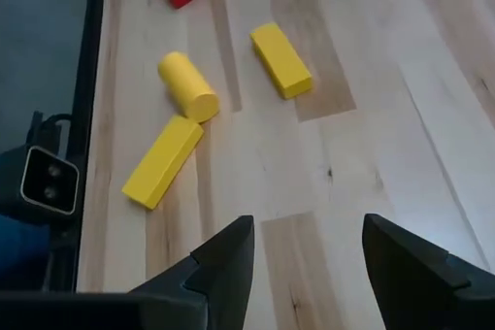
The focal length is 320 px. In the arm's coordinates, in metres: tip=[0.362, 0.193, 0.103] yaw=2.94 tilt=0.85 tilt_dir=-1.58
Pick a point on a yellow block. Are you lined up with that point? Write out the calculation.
Yellow block: pixel (147, 185)
Spot straight below the gripper: (328, 278)
Error right in the image ≈ -0.127 m
Error up in the image ≈ 0.066 m
Image right, in the arm's axes = (cos(yaw), sin(yaw)) = (cos(2.94), sin(2.94)) = (-0.980, 0.200)
Image up, in the arm's axes = (-sin(yaw), cos(yaw)) = (-0.200, -0.980)
Move = error right × image right + error up × image up = -0.127 × (-0.980, 0.200) + 0.066 × (-0.200, -0.980) = (0.111, -0.090) m
Target = tip + move = (0.362, 0.193) + (0.111, -0.090) = (0.473, 0.103) m
Distance to move = √(0.111² + (-0.090)²) = 0.143 m
Lined up (within 0.02 m)? 0.143 ≥ 0.02, so no
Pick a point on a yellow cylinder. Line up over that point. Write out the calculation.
Yellow cylinder: pixel (193, 95)
Spot straight below the gripper: (328, 278)
Error right in the image ≈ -0.092 m
Error up in the image ≈ 0.133 m
Image right, in the arm's axes = (cos(yaw), sin(yaw)) = (cos(2.94), sin(2.94)) = (-0.980, 0.200)
Image up, in the arm's axes = (-sin(yaw), cos(yaw)) = (-0.200, -0.980)
Move = error right × image right + error up × image up = -0.092 × (-0.980, 0.200) + 0.133 × (-0.200, -0.980) = (0.064, -0.149) m
Target = tip + move = (0.362, 0.193) + (0.064, -0.149) = (0.426, 0.044) m
Distance to move = √(0.064² + (-0.149)²) = 0.162 m
Already lined up (within 0.02 m)? 0.162 ≥ 0.02, so no
